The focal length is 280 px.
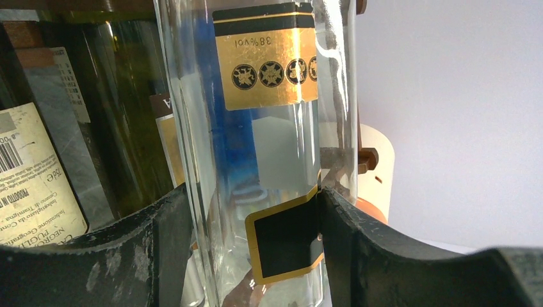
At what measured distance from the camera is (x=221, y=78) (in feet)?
0.352

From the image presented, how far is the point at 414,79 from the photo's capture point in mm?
488

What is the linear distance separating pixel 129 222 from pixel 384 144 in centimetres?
55.9

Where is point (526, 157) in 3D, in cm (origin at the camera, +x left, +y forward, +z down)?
(-51.1, 54.7, 0.5)

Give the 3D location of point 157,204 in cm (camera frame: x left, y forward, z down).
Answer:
(4.4, 10.6, 1.9)

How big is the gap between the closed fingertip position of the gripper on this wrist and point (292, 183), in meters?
0.030

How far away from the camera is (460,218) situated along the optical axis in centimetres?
78.6

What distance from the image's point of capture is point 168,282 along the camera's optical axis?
0.099m

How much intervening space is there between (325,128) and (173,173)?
0.386 ft

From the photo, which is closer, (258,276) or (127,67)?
(258,276)

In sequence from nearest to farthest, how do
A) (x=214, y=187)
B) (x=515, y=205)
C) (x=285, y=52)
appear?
(x=285, y=52), (x=214, y=187), (x=515, y=205)

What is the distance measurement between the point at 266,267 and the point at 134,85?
135 mm

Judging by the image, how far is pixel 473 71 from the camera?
0.443 meters

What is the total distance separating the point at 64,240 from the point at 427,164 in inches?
27.54

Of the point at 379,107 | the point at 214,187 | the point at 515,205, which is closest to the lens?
the point at 214,187

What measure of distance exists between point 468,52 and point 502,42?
1.61 inches

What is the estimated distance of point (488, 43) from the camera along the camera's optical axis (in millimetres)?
402

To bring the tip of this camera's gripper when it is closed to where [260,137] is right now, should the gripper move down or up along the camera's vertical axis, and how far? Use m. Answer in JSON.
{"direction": "up", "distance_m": 0.025}

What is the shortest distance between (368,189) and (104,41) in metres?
0.453

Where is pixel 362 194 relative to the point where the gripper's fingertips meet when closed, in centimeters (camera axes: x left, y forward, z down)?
(-16.9, 34.0, 5.1)

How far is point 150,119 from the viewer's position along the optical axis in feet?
0.592

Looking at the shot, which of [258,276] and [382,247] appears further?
[258,276]

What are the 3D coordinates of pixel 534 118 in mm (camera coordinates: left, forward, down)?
(-458, 476, -64)

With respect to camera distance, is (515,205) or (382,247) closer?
(382,247)

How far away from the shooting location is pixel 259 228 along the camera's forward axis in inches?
5.28

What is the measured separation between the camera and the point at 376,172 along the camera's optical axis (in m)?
0.525

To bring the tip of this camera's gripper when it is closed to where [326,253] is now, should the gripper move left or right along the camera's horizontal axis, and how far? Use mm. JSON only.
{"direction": "right", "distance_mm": 32}
